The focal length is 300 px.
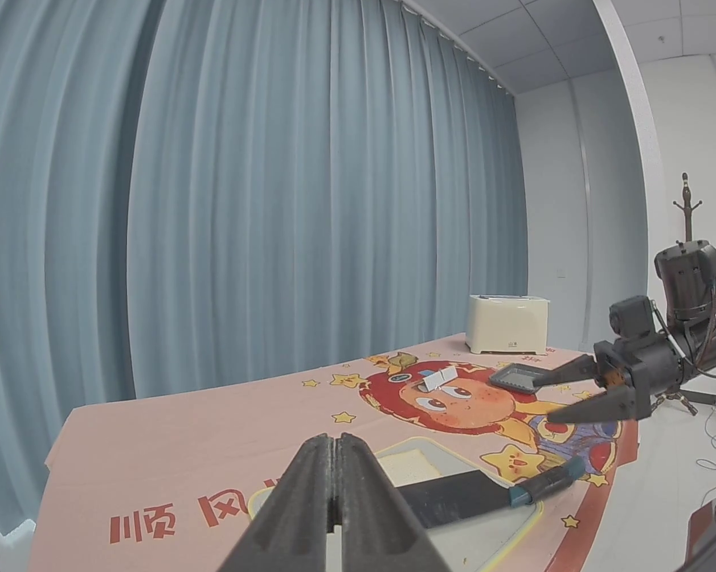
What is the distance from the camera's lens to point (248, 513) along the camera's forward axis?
228 millimetres

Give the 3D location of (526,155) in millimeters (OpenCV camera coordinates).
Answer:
(1754, -1333, 2714)

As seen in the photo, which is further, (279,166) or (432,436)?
(279,166)

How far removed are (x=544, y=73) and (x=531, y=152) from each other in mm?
813

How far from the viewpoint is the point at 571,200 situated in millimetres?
2447

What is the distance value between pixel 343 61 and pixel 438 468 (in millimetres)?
1715

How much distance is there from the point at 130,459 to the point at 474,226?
2244mm

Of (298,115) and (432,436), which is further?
(298,115)

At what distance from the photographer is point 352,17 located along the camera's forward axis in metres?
1.338

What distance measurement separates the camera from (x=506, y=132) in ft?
8.290

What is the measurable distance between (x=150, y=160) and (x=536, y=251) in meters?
3.129

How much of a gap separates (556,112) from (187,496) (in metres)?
3.646

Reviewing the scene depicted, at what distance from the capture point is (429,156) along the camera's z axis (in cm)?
174.2

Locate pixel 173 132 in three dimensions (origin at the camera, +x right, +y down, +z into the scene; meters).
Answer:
(-0.641, -0.553, 0.856)

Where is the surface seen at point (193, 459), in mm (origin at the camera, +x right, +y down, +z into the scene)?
(-199, 218, 301)

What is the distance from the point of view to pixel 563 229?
252.7 centimetres

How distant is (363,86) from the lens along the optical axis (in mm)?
1392

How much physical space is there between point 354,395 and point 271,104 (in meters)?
1.172

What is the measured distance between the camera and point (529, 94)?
259.3cm

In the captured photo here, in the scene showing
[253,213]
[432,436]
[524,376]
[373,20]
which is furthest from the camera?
[373,20]

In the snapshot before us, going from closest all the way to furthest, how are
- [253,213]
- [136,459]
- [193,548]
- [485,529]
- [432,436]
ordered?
[193,548], [485,529], [136,459], [432,436], [253,213]

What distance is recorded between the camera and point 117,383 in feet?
2.457

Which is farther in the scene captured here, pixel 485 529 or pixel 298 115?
pixel 298 115
